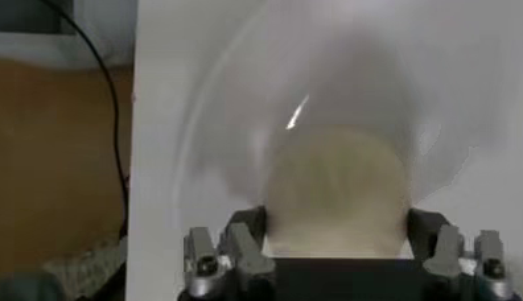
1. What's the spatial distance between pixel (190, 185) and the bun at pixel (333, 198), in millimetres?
76 millimetres
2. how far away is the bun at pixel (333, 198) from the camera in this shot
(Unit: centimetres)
22.9 centimetres
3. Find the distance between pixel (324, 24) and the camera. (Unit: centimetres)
22.1 centimetres
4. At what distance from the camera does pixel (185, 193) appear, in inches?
9.3 inches
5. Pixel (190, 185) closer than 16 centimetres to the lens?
No
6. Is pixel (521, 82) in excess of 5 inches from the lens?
Yes
